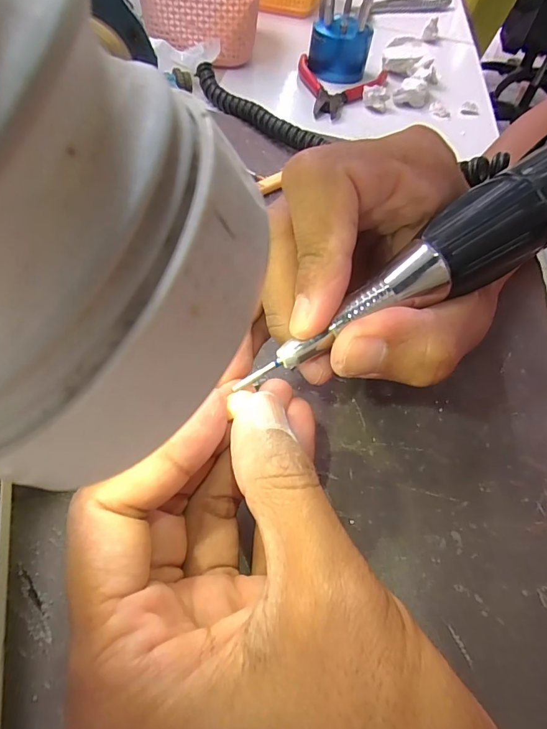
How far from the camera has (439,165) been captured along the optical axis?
12.4 centimetres

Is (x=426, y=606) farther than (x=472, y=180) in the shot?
No

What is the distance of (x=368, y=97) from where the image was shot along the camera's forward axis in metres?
0.392

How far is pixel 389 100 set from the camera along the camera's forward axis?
1.314ft

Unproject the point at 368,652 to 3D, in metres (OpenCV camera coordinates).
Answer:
(0.017, 0.053, 0.074)

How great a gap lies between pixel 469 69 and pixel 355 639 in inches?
23.58

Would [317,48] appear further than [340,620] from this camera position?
Yes

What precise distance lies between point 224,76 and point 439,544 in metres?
0.460

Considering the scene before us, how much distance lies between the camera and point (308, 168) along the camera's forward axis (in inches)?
4.20

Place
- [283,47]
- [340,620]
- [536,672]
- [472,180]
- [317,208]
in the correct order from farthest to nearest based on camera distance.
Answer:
[283,47] > [472,180] > [536,672] > [317,208] > [340,620]

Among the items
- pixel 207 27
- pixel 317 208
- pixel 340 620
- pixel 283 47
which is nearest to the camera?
pixel 340 620

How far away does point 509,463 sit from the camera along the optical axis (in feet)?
0.594

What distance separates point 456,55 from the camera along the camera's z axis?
519 mm

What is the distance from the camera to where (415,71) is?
435 mm

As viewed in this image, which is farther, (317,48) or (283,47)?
(283,47)

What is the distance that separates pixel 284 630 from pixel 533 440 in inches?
6.35

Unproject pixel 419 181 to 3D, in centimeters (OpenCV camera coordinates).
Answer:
(4.2, -5.2, 12.1)

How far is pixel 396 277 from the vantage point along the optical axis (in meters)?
0.121

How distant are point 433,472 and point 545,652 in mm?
67

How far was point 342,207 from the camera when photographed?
10.8cm

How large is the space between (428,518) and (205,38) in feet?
1.496

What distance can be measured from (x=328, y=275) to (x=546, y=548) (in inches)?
5.54

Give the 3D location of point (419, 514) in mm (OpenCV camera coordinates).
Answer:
(58, 59, 162)
